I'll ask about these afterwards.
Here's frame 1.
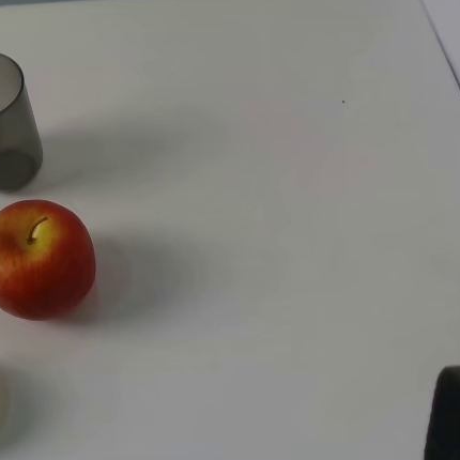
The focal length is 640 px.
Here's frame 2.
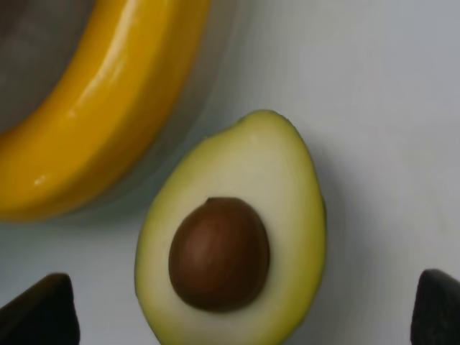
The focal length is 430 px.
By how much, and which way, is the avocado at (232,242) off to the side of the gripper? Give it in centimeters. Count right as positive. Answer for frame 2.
-0.3
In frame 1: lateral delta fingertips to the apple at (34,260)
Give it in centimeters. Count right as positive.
-7.8
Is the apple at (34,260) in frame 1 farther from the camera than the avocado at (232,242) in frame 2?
yes
